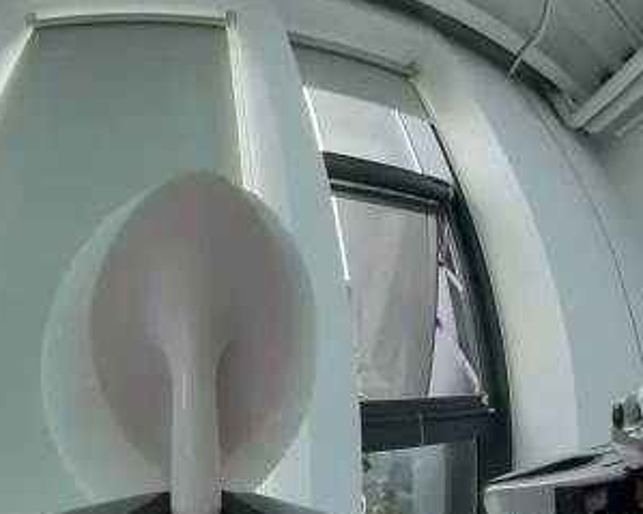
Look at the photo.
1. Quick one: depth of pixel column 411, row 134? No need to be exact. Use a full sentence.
From the lens, pixel column 411, row 134 is about 1.58 m away.
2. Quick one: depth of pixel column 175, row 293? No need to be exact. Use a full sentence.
From the lens, pixel column 175, row 293 is about 0.10 m away.
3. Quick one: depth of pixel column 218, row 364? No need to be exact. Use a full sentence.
From the lens, pixel column 218, row 364 is about 0.10 m away.
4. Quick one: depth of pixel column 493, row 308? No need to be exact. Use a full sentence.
From the lens, pixel column 493, row 308 is about 1.27 m away.
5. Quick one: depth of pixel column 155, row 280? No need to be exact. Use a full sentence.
From the lens, pixel column 155, row 280 is about 0.10 m away.
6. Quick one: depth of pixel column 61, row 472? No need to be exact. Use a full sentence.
From the lens, pixel column 61, row 472 is about 0.39 m away.
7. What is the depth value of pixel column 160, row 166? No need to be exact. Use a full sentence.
From where the picture was taken, pixel column 160, row 166 is about 0.79 m away.
